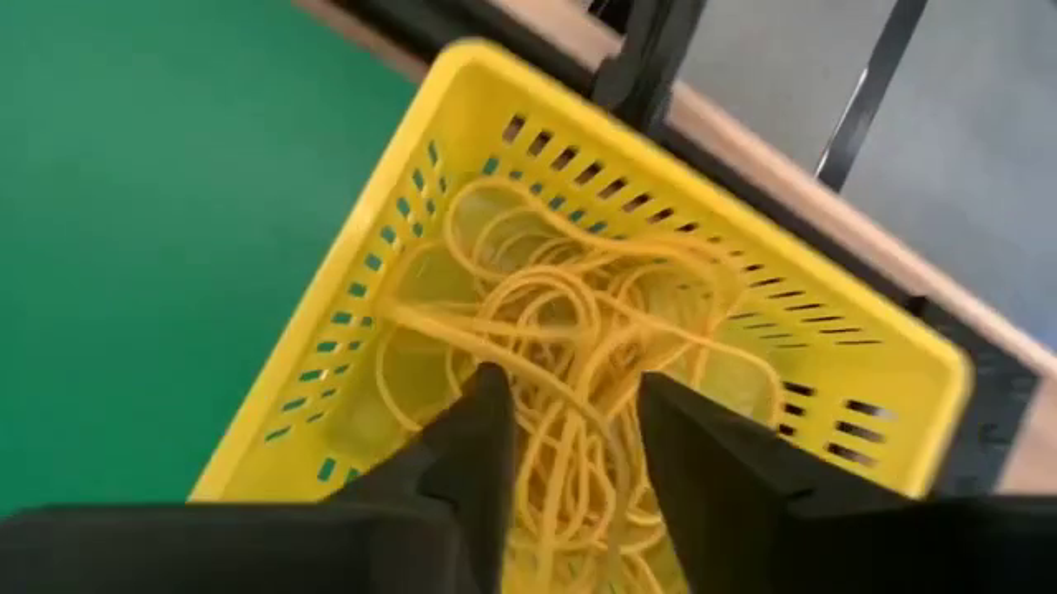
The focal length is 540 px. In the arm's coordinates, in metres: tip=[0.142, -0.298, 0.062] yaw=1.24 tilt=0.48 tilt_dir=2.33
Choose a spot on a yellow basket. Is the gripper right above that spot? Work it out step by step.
Yellow basket: at (876, 377)
Where the gripper would land: (546, 376)
Offset right in the image ≈ 0.096 m
Offset up in the image ≈ -0.001 m
Image right, in the arm's axes = (cos(yaw), sin(yaw)) = (cos(1.24), sin(1.24)) = (0.325, 0.946)
Image up, in the arm's axes = (-sin(yaw), cos(yaw)) = (-0.946, 0.325)
Move = offset right × image right + offset up × image up = 0.096 × (0.325, 0.946) + (-0.001) × (-0.946, 0.325) = (0.032, 0.090) m
Target = tip + move = (0.142, -0.298) + (0.032, 0.090) = (0.174, -0.208) m
Distance to move = √(0.032² + 0.090²) = 0.096 m
Lined up (within 0.02 m)? 0.096 ≥ 0.02, so no
